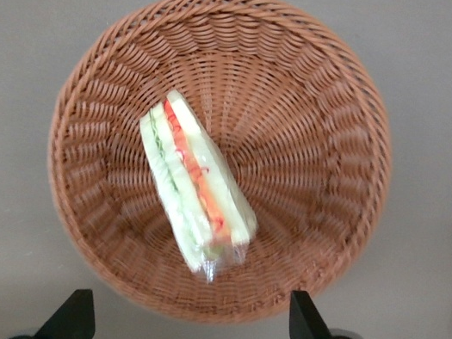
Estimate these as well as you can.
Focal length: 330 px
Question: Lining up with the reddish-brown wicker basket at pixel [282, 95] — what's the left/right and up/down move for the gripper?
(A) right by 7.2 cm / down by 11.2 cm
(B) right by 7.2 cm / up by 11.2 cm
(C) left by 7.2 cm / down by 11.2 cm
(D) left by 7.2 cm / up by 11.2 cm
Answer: (B)

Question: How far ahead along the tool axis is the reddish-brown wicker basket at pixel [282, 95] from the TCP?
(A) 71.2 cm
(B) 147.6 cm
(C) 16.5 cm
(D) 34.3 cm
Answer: (C)

